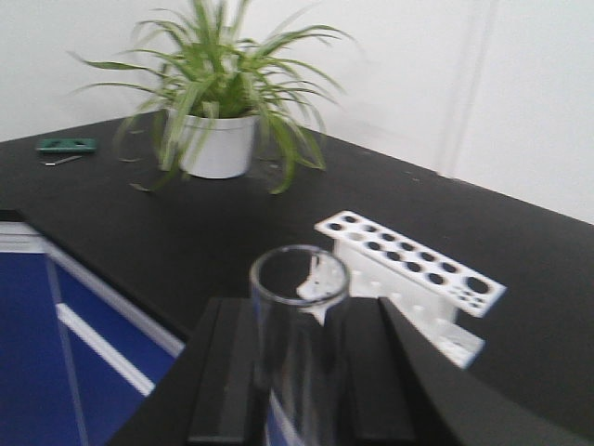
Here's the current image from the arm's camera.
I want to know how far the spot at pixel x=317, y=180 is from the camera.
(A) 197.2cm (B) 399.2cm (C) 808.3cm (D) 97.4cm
(D)
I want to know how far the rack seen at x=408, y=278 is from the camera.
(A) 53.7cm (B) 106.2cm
(A)
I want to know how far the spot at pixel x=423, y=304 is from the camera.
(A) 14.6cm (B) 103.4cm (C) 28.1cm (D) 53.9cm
(D)
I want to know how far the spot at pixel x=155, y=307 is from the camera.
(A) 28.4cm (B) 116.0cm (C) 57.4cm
(C)
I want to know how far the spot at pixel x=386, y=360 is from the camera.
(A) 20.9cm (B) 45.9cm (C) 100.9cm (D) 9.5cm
(D)
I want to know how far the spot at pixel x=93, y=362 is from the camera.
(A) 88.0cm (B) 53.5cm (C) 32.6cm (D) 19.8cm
(A)
